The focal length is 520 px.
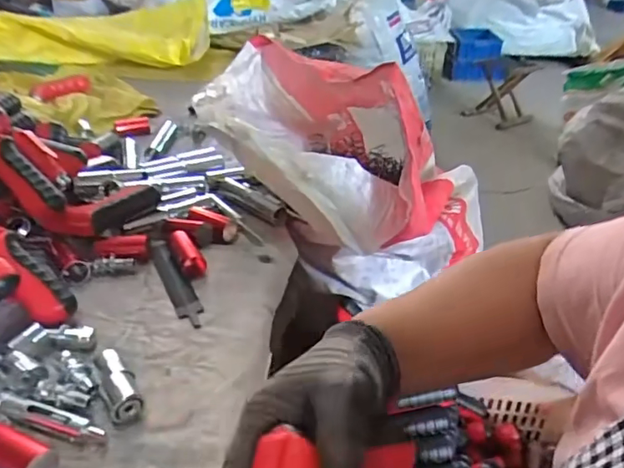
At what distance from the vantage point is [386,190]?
725 mm

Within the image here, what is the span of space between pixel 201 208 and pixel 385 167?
1.337ft

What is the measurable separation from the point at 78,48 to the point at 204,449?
4.262 ft

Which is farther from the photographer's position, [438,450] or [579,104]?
[579,104]

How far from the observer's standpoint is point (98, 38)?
1.475m

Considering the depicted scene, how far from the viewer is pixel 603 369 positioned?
0.881ft

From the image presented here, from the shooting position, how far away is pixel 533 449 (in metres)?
0.962

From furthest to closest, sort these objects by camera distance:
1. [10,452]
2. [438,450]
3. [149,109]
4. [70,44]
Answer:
[70,44] → [149,109] → [438,450] → [10,452]

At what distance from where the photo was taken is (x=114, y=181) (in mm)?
757

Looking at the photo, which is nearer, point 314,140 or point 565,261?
point 565,261

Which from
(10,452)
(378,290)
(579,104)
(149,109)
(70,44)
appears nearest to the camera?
(10,452)

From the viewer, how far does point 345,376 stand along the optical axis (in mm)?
289

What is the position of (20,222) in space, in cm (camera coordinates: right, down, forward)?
(-35.2, -1.4, 65.0)

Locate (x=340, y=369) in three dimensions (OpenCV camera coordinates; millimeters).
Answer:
(16, 77, 294)

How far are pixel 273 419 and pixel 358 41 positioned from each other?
1.879 metres

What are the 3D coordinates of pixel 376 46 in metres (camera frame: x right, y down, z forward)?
(0.263, -0.765, 2.122)

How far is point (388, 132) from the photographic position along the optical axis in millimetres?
1083

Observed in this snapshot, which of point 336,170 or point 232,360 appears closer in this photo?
point 232,360

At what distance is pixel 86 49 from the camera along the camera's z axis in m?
1.403

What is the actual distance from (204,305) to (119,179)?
0.997 ft

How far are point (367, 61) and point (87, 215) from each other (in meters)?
1.779

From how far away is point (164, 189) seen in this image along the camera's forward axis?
784 millimetres

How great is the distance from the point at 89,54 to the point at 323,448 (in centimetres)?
140.9
